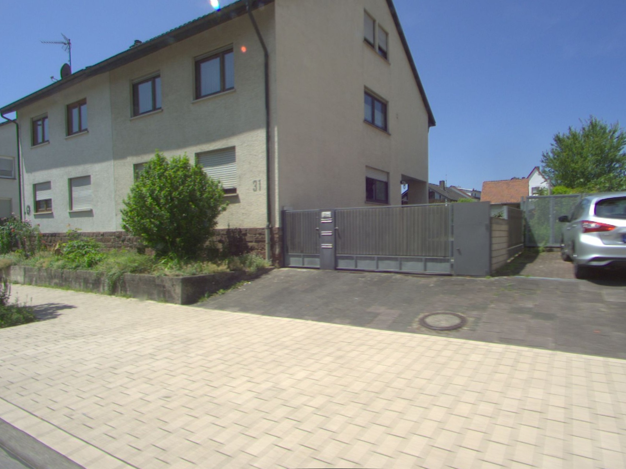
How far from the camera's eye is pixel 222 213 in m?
11.4

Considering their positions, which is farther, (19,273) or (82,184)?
(82,184)

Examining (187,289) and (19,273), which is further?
(19,273)

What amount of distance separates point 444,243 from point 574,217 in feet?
11.2

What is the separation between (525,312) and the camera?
5.49m

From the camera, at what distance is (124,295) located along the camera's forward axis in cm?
924

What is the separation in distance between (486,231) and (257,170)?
6144 mm

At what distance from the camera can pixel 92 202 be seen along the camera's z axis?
15.9 meters

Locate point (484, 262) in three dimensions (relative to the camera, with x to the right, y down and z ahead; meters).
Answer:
(3.34, 0.52, 7.30)

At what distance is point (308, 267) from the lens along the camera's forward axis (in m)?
10.2

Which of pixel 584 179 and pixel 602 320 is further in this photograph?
pixel 584 179

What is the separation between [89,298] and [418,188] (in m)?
15.9

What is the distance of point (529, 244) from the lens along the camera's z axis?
11128 millimetres

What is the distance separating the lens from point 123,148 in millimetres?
14330

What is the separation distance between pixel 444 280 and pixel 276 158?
529cm

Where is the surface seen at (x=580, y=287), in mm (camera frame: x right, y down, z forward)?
(4535, 864, 6261)

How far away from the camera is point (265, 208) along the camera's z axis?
1050cm

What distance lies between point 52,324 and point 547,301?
8.13 meters

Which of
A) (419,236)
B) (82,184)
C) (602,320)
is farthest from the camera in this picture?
(82,184)

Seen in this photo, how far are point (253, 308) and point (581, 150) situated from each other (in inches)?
995

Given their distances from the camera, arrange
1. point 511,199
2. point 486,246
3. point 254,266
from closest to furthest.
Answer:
1. point 486,246
2. point 254,266
3. point 511,199

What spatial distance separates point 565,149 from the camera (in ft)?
82.4

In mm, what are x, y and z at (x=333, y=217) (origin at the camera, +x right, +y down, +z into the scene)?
(508, -391, 9278)
